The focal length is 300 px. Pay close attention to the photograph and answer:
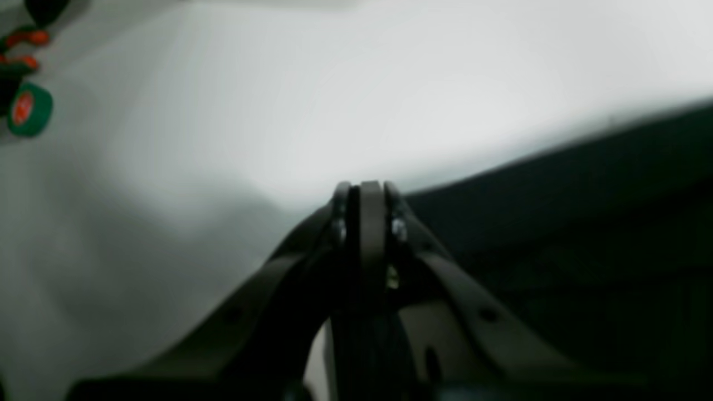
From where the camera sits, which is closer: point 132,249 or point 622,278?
point 622,278

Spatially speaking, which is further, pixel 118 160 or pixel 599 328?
pixel 118 160

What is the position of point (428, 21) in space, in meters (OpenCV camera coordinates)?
(0.050, -0.140, 0.232)

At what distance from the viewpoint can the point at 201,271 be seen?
249 millimetres

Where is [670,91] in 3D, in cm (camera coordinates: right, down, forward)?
(19.2, -7.0, 18.4)

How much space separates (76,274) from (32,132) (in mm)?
160

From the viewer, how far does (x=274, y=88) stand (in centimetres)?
25.7

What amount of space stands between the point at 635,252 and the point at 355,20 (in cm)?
25.8

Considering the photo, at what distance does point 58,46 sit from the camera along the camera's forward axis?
12.83 inches

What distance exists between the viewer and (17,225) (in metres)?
0.29

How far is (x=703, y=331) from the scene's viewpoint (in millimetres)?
169

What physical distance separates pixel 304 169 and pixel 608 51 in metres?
0.23

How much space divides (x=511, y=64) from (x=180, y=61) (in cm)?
28.9

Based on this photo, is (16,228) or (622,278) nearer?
(622,278)

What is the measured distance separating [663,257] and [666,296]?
0.02 meters

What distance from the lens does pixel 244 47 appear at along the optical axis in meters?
0.27

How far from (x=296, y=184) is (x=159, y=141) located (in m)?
0.14

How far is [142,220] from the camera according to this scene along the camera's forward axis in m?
0.27

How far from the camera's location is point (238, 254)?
9.59 inches

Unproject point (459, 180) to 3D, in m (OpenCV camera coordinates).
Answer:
(0.063, -0.015, 0.195)

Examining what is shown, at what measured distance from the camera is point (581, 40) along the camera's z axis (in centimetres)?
20.4
